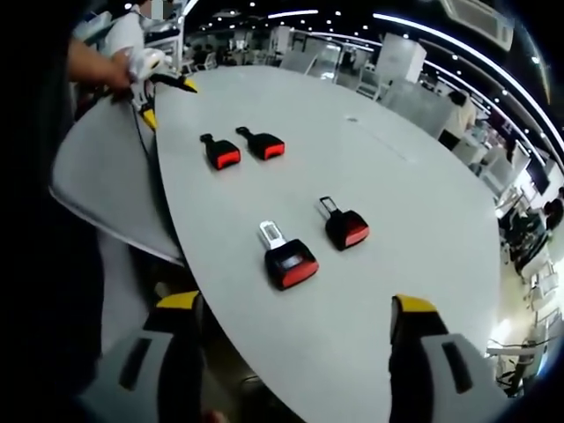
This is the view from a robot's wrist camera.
### Is the distance from the camera to point <219, 192> greater than the distance to point <342, 239>? (yes/no)
Yes.

### Looking at this photo, what's the depth of point <315, 305>, in cm?
From the viewpoint of this photo, point <315, 305> is 19.1 centimeters away.

### Order point <291, 308> and point <207, 206> by distance to the camera: which is closest?
Between point <207, 206> and point <291, 308>, the nearer to the camera turns out to be point <291, 308>.

### Taking 20 centimeters as the threshold, is point <406, 246> beyond it from the camera? (yes/no)
Yes.

### Give the depth of point <212, 254> relative to the camera. Give it in cm.
Along the camera's viewing axis, point <212, 254> is 21.3 centimeters out.

### Please compute the straight-line distance between point <291, 308> and point <315, 305>. Give it in cm.
A straight line from point <291, 308> to point <315, 305> would be 2.8 centimeters long.

### how far is point <219, 192> from point <212, 254> in real life
Give it in cm.
The vector from point <212, 254> to point <219, 192> has a length of 10.6 centimeters.

